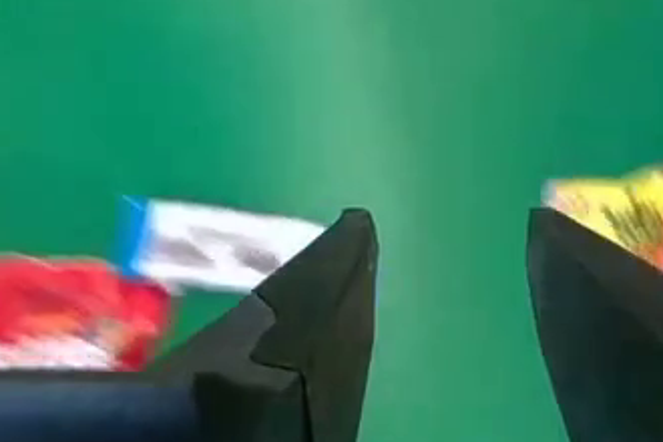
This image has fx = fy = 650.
Q: After applying np.flipud to the image, which would appear higher, the red packet at x=35, y=314 or the white-and-blue packet at x=215, y=244?
A) the red packet
B) the white-and-blue packet
A: A
Q: If the red packet at x=35, y=314 is nudged a bit to the right in the camera view, does the horizontal gap between it and the white-and-blue packet at x=215, y=244 shrink?
A) no
B) yes
A: B
Q: On which side should I place a label so it stays clear of the white-and-blue packet at x=215, y=244, left or right?
A) left
B) right
A: B
